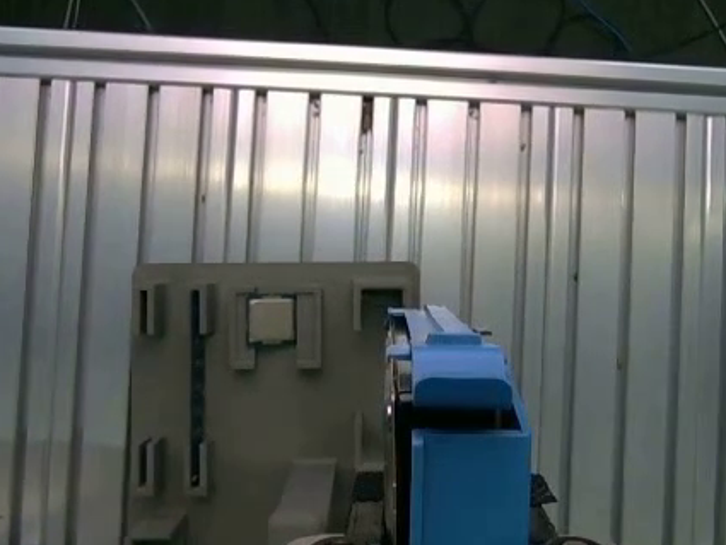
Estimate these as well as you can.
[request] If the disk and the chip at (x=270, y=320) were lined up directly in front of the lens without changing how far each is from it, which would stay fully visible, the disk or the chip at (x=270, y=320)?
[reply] the disk
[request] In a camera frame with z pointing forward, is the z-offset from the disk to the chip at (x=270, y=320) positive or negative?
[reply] positive
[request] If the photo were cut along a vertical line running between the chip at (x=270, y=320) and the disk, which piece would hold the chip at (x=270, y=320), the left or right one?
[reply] left
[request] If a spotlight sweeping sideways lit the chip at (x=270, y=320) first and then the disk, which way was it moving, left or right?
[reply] right
